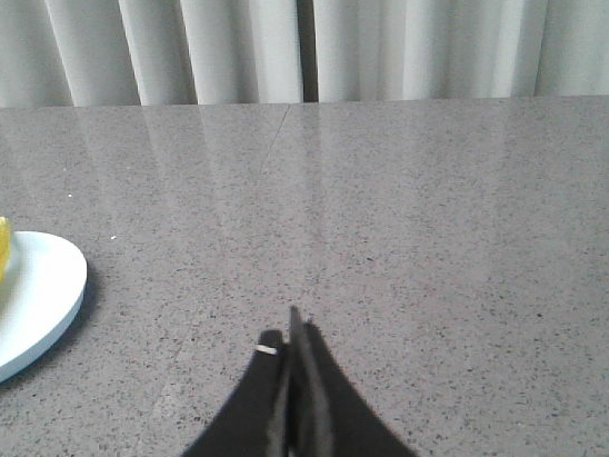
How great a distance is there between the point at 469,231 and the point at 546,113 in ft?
0.915

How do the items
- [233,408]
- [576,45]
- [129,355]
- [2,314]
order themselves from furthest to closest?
[576,45]
[2,314]
[129,355]
[233,408]

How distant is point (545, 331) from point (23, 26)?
0.778 m

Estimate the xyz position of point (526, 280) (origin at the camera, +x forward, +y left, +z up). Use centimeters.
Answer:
(40.6, -16.0, -3.8)

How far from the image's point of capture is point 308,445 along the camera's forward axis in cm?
7.8

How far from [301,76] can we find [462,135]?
0.244 meters

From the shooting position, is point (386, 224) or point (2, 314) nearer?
point (2, 314)

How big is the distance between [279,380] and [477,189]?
464 mm

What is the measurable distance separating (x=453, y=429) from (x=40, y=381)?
10.09 inches

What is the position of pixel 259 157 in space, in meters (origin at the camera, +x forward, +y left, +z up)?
(0.613, 0.051, 0.080)

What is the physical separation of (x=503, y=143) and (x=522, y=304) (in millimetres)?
264

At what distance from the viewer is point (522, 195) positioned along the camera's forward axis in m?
0.506

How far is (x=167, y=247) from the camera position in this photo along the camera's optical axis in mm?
473

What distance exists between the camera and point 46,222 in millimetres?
522

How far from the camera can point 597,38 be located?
67.0 cm

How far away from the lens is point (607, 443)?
0.965ft

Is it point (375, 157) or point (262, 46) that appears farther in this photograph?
point (262, 46)

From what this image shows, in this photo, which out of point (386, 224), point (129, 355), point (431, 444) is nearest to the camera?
point (431, 444)

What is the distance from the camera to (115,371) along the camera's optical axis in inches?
13.96

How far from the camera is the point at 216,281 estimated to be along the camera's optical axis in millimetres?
426

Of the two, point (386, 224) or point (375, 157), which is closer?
point (386, 224)

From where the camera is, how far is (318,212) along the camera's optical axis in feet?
1.654

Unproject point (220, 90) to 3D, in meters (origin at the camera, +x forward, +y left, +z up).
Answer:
(0.778, 0.120, 0.197)
